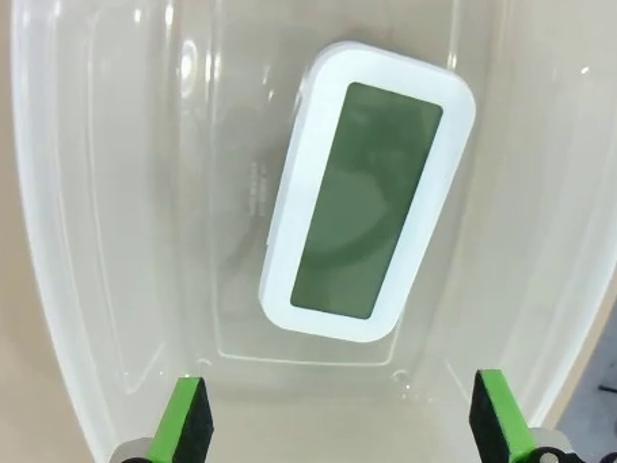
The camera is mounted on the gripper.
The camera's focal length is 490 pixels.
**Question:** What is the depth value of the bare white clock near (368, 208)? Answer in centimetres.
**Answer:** Close to 21 centimetres.

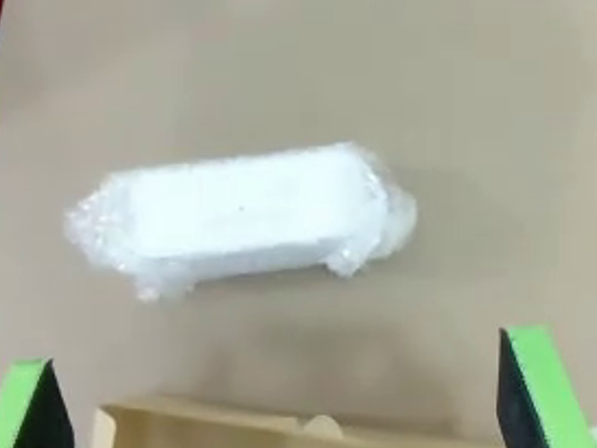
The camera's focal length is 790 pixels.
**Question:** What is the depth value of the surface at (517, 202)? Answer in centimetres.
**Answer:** Close to 48 centimetres.

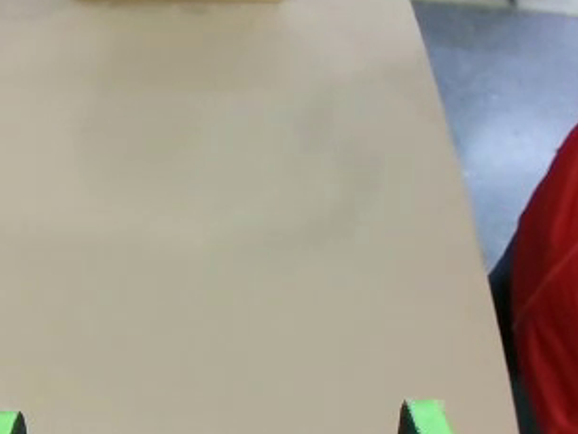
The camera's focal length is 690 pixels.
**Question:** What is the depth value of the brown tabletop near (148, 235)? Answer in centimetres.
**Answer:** Close to 58 centimetres.

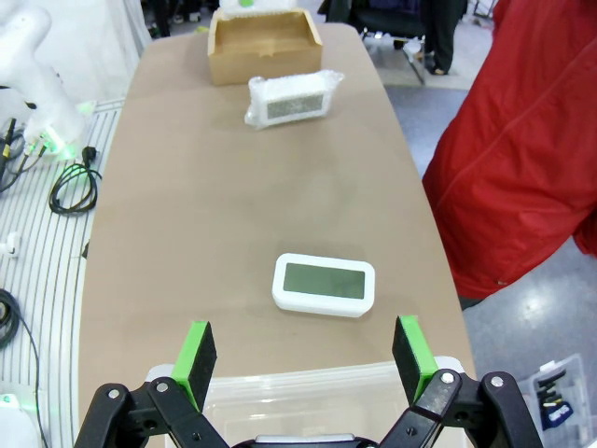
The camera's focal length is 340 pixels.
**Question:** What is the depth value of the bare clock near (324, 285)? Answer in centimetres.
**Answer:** Close to 45 centimetres.

